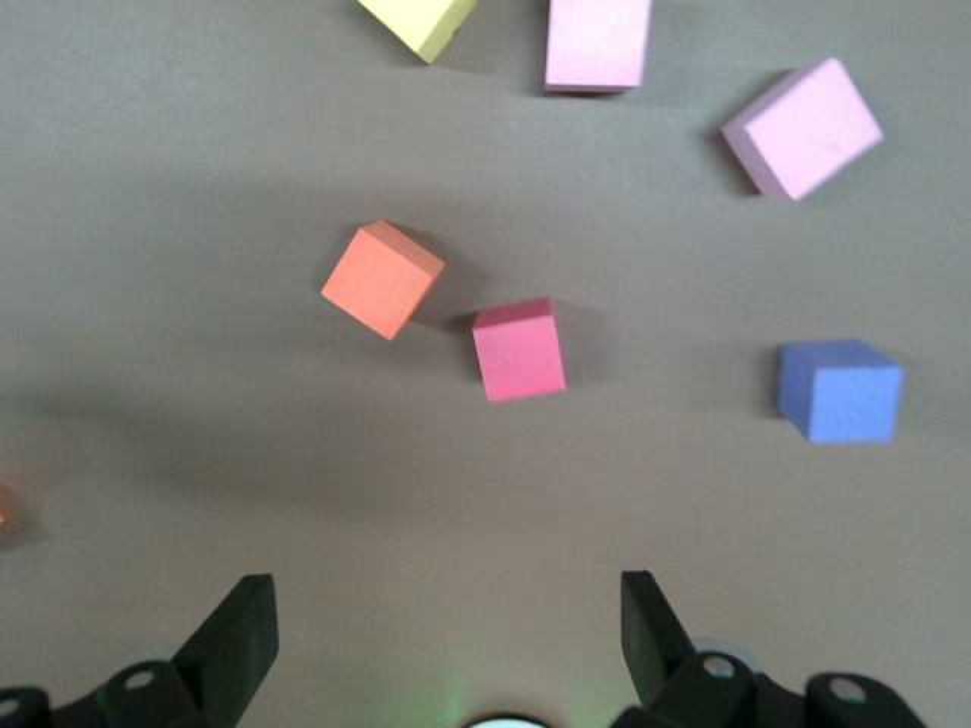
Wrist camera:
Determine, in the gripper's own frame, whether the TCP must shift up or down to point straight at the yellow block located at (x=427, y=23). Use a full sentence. To aim directly at the yellow block located at (x=427, y=23), the end effector must shift, in its own frame, up.
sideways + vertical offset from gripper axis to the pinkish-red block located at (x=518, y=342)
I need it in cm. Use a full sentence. To center the pinkish-red block located at (x=518, y=342) on the tool axis, the gripper moves 3.5 centimeters right and 4.6 centimeters up.
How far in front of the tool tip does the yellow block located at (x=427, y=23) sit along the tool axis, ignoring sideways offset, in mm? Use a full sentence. Counting only the direction the gripper points, the yellow block located at (x=427, y=23) is ahead of the jaw tips by 228 millimeters.
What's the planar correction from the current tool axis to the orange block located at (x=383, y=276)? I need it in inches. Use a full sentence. Aligning the claw with the orange block located at (x=383, y=276) in the gripper frame takes 2.5 inches left and 3.7 inches up.
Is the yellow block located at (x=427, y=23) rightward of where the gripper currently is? Nope.
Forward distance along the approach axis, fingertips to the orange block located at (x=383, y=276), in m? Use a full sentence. Along where the gripper points, the separation between its tips and the orange block located at (x=383, y=276) is 0.272 meters.
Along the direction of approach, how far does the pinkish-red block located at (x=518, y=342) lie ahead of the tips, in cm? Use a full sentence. Projected onto the approach axis, the distance from the fingertips to the pinkish-red block located at (x=518, y=342) comes to 27.4 centimeters.
